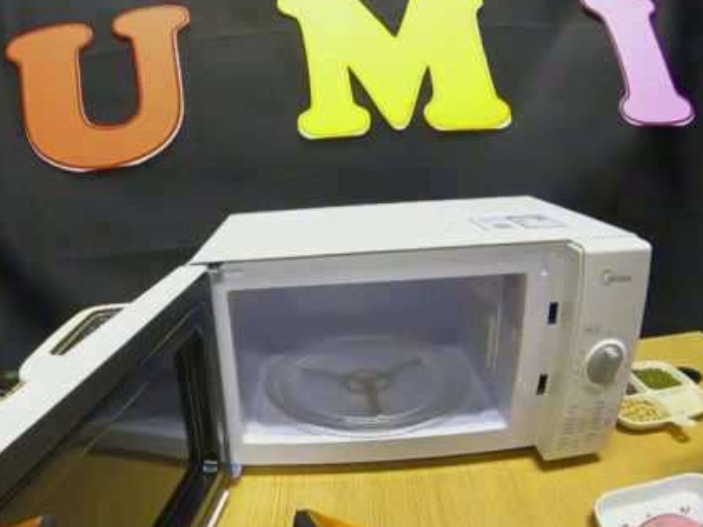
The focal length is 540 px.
Operator: Distance from camera: which is greater, the spot at (338, 194) or the spot at (106, 424)?
A. the spot at (338, 194)
B. the spot at (106, 424)
Robot: A
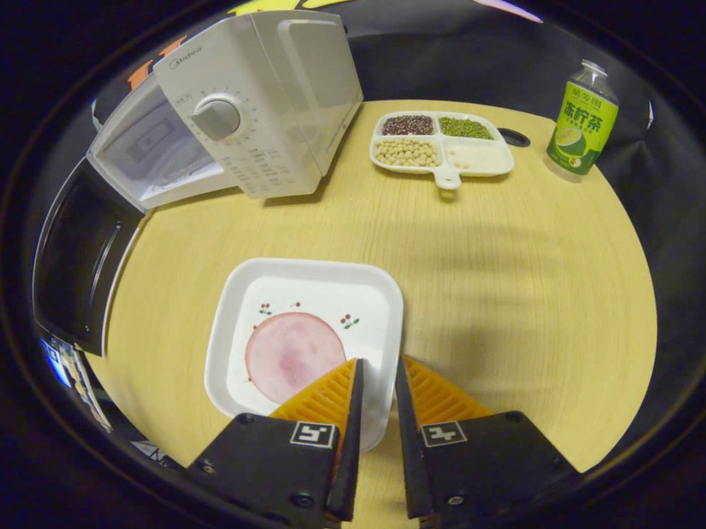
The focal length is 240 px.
Operator: Distance from camera: which is greater, the spot at (556, 257) or the spot at (487, 178)?
A. the spot at (487, 178)
B. the spot at (556, 257)
Robot: A
